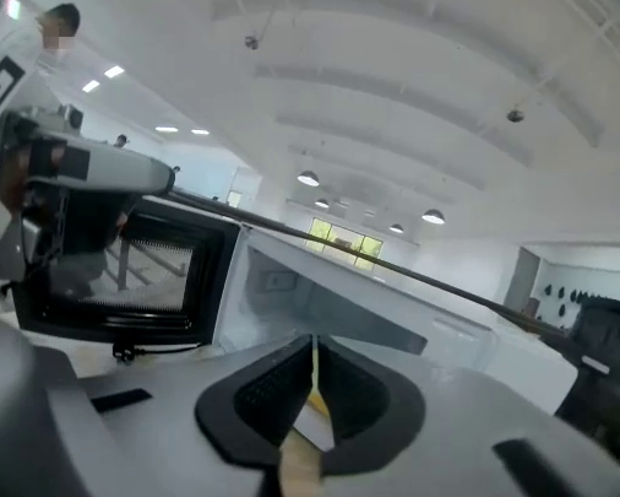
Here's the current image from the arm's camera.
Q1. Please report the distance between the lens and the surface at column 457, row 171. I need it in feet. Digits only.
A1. 11

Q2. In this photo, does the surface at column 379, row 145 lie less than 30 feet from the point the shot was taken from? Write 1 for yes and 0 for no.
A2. 1

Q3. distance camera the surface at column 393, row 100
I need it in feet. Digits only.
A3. 8

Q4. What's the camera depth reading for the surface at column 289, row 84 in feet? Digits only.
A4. 9

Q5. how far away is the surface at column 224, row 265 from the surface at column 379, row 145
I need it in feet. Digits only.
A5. 15

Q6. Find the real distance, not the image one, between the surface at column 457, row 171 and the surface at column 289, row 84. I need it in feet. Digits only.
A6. 13

